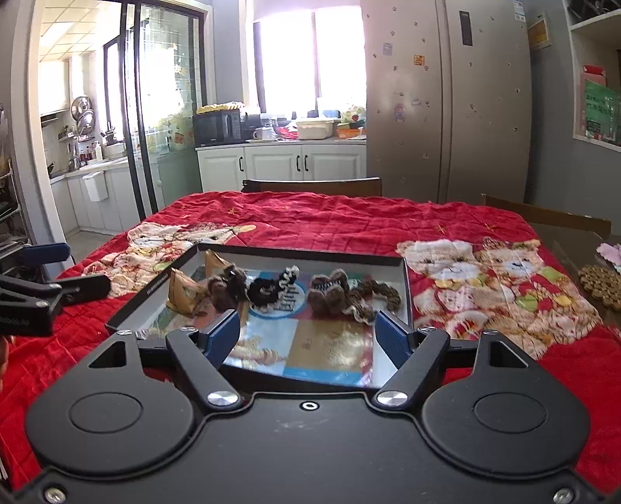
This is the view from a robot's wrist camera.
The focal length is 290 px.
Need depth of point <406, 171> from the camera.
A: 1.4 metres B: 3.1 metres C: 6.8 metres
A
So how far away from us is point <149, 195> in this picture?
A: 1.9 metres B: 1.1 metres
A
What's the depth to point <419, 78>?
A: 1.2 metres B: 2.6 metres C: 12.4 metres D: 5.7 metres
A
How do point <399, 127> and point <151, 353> compare, which is closer to the camera?
A: point <399, 127> B: point <151, 353>
B
